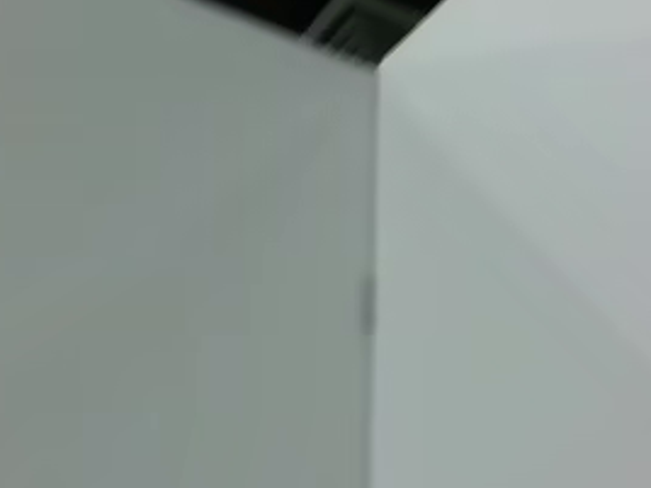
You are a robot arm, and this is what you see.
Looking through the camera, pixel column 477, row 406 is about 34 inches away.
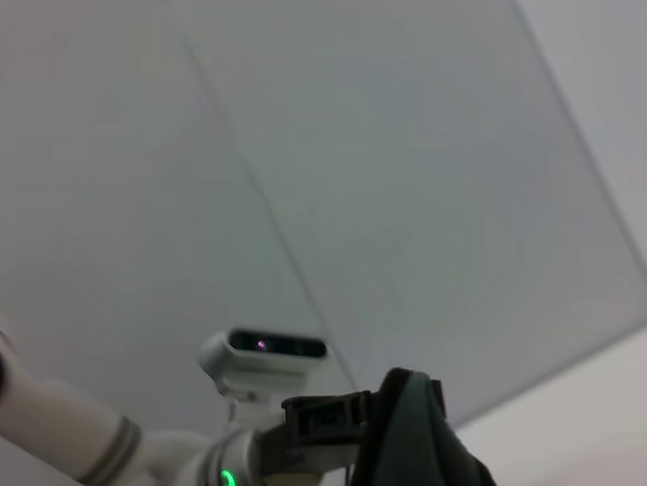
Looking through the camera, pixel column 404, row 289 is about 32 inches away.
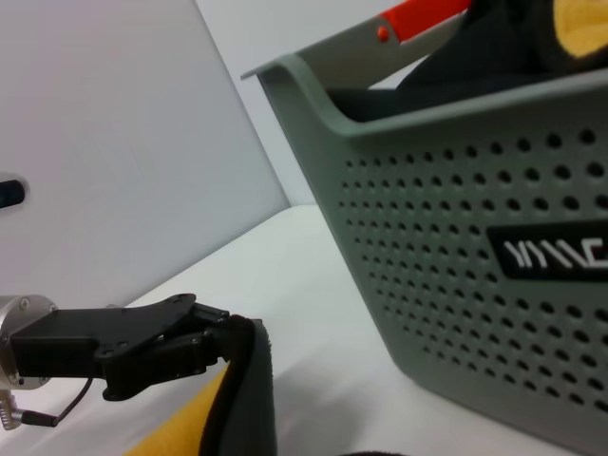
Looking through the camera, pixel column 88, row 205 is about 29 inches away.
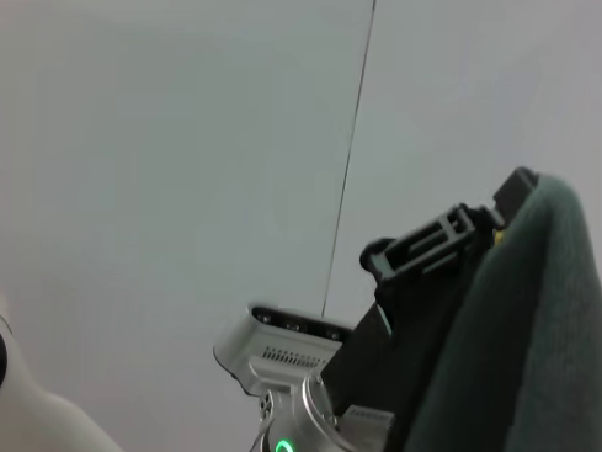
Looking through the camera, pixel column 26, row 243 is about 28 inches away.
